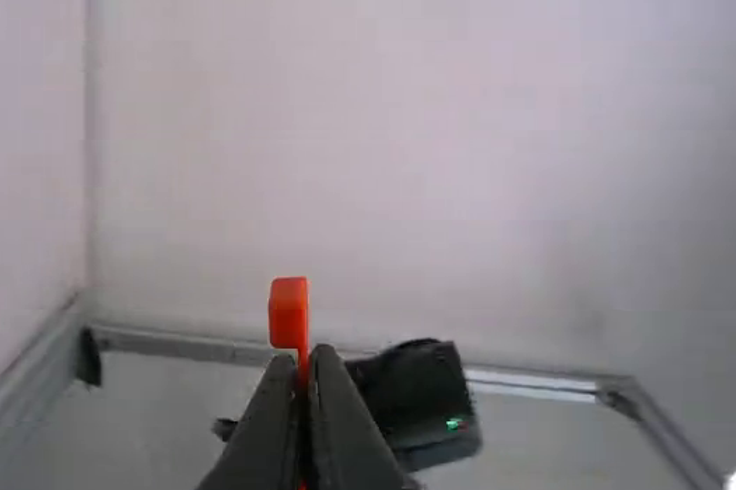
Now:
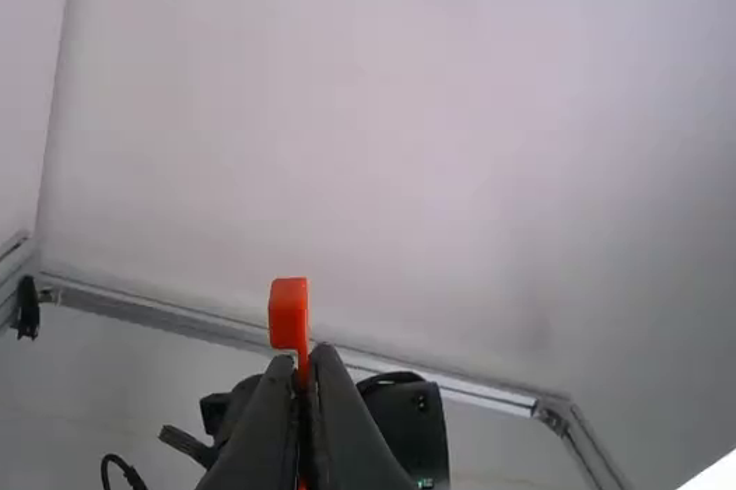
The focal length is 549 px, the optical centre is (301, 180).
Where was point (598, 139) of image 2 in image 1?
[615, 116]
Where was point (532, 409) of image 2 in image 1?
[595, 394]
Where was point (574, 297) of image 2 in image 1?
[619, 276]
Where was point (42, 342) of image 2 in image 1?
[108, 390]
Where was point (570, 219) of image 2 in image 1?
[601, 198]
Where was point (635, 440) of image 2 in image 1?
[711, 414]
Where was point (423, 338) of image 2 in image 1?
[473, 337]
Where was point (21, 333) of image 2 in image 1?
[89, 383]
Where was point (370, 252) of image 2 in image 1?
[407, 260]
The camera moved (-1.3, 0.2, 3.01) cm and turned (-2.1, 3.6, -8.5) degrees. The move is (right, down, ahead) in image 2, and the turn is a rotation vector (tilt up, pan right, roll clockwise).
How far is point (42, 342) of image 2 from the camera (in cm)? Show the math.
In image 1: (108, 390)
Lens distortion: small
Without the rotation = (108, 390) rotated by (2.1, -3.6, 8.5) degrees = (43, 339)
Parallax in y = 339 - 342 = -3 px, too small to triangulate
Depth ≈ 101.8 cm
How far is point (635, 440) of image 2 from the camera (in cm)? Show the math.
In image 1: (711, 414)
Lens distortion: small
Without the rotation = (711, 414) rotated by (2.1, -3.6, 8.5) degrees = (619, 434)
Parallax in x = 619 - 635 = -16 px
Pixels from centre = 619 - 301 = 318 px
Depth = (focal length * move right - pixels from centre * move ahead) / parallax = (549 * (-1.3) - 318 * 3.01) / (-16) = (-713.7 - 957.18) / (-16) = -1670.88 / (-16) = 104.4 cm
